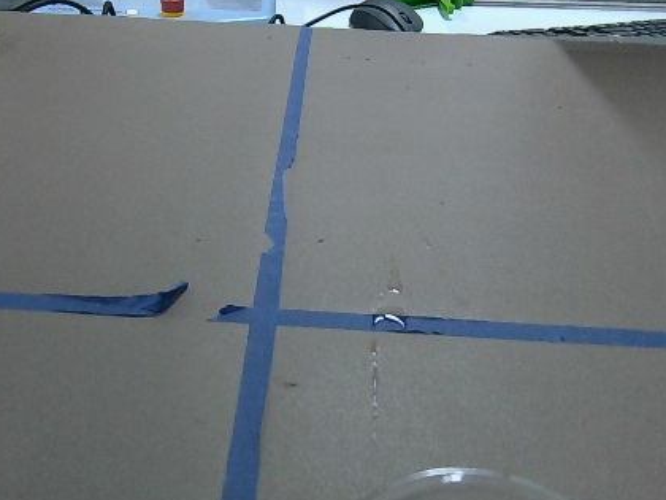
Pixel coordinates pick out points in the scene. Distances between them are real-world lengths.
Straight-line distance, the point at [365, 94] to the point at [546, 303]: 0.237 m.
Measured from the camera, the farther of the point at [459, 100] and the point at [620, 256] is the point at [459, 100].
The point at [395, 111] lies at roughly 0.471 m from the camera.
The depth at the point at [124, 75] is 0.497 m.
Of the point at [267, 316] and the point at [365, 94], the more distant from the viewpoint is the point at [365, 94].
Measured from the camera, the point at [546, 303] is 0.303 m away.
